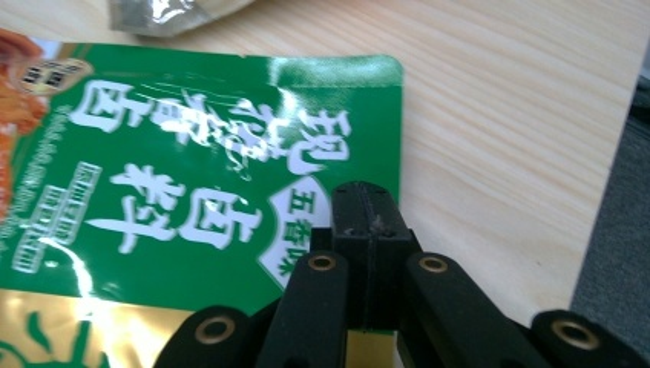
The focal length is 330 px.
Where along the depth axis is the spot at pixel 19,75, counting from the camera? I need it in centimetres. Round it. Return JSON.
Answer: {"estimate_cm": 14}
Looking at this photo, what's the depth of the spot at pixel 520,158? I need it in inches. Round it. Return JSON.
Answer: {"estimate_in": 6}
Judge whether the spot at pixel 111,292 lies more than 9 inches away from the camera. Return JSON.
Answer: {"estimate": false}
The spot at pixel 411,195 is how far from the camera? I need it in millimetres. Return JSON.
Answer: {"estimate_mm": 135}
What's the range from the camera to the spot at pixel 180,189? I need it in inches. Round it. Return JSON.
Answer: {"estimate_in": 5}
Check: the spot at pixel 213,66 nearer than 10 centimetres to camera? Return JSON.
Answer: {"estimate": false}
